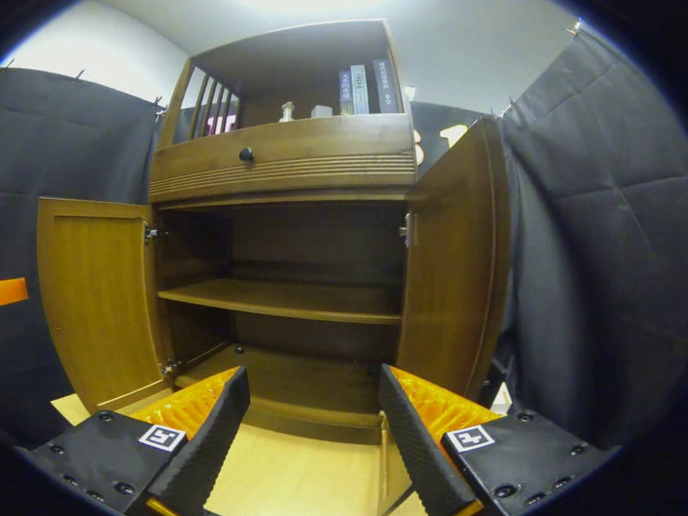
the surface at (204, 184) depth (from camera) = 43 cm
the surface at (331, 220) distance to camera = 74 cm
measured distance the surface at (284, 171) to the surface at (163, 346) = 53 cm
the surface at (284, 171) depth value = 41 cm
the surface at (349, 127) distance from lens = 39 cm
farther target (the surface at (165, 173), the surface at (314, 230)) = the surface at (314, 230)
